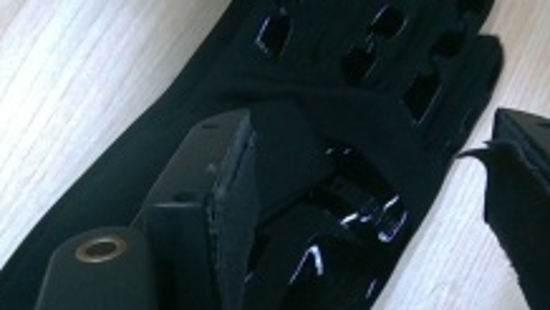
What distance separates the surface at [64, 139] from the camera?
about 19.3 cm
From the camera, how far is the surface at [243, 11]?
about 19.3 cm
What's the depth of the surface at [87, 89] in this frame?
about 19.8 cm
For this image, determine the depth of the surface at [508, 71].
about 20.9 cm
Depth to the surface at [452, 64], please.
about 19.3 cm
